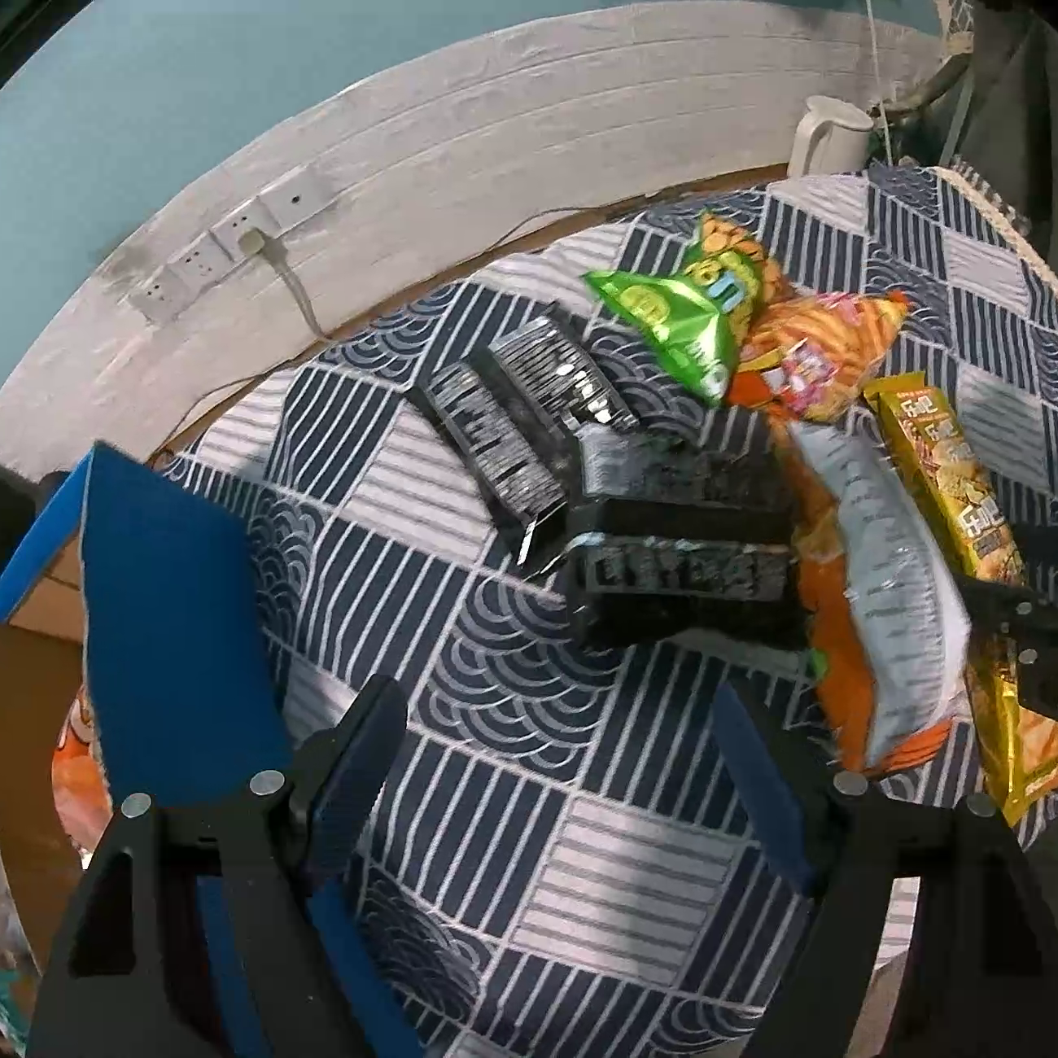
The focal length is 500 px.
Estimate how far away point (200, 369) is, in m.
0.67
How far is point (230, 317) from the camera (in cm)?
61.8
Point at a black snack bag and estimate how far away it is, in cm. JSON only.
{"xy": [521, 494], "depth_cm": 20.5}
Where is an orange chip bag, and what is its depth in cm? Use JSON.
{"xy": [810, 351], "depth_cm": 17.8}
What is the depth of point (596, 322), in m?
0.25
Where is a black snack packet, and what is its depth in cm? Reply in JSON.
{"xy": [679, 534], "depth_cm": 17.0}
